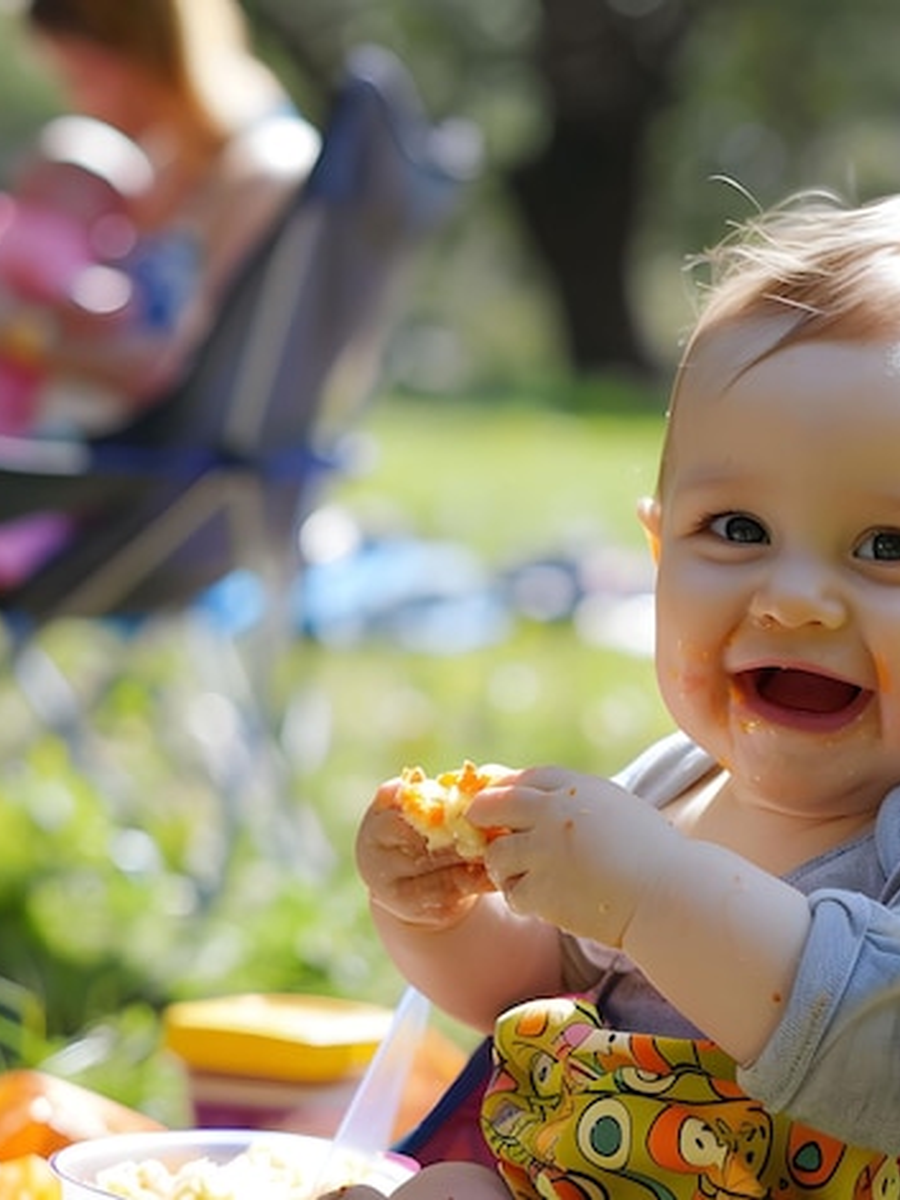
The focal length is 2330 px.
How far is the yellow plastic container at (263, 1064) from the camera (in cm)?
242.4
